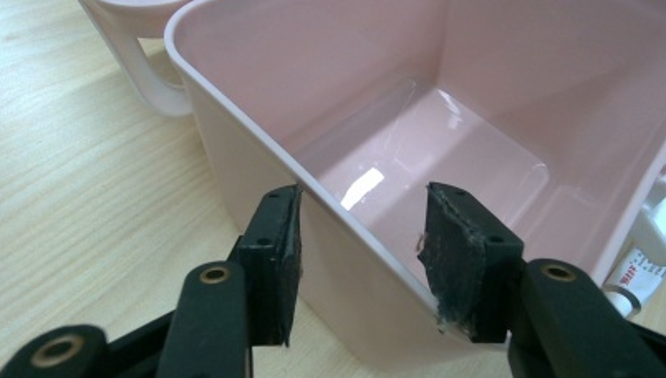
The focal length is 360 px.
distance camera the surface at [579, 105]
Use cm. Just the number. 22.6
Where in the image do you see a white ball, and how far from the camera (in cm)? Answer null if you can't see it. null
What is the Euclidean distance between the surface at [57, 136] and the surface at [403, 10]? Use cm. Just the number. 24.9
